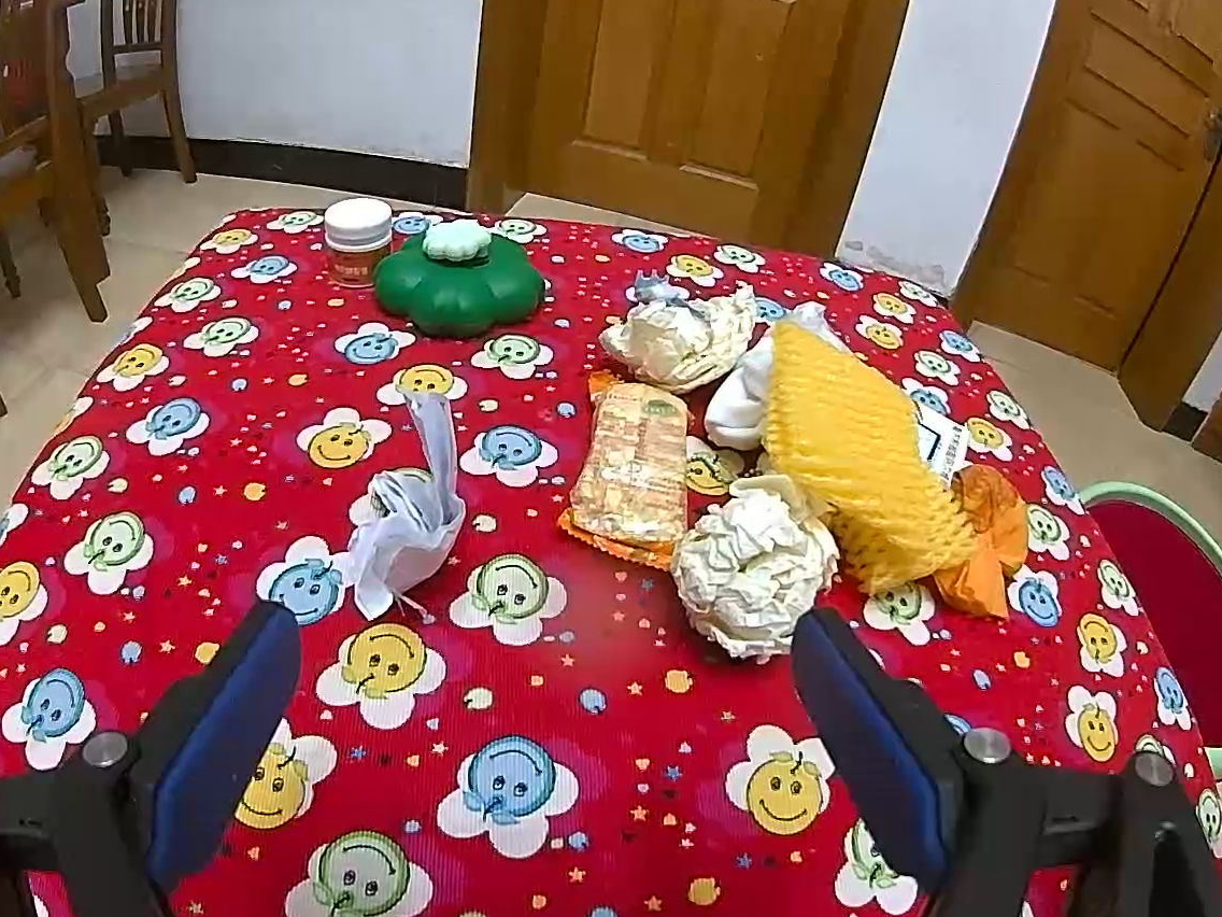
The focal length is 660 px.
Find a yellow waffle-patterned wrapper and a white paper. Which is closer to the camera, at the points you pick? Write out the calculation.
Yellow waffle-patterned wrapper: at (840, 427), depth ≈ 22.5 cm
White paper: at (398, 549), depth ≈ 20.3 cm
Depths: 20.3 < 22.5
Closer: white paper
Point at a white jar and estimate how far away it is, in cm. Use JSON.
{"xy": [356, 228], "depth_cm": 35.2}
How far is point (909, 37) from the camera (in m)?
1.13
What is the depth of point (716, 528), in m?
0.20
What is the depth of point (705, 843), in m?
0.17
